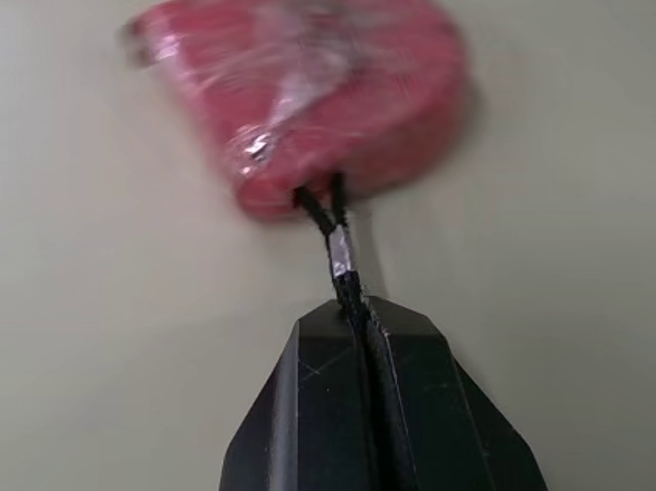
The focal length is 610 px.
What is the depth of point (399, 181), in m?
0.116
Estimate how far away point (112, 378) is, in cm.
9.6
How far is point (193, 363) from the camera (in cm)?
9.6
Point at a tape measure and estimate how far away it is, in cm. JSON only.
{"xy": [312, 87], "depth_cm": 11.3}
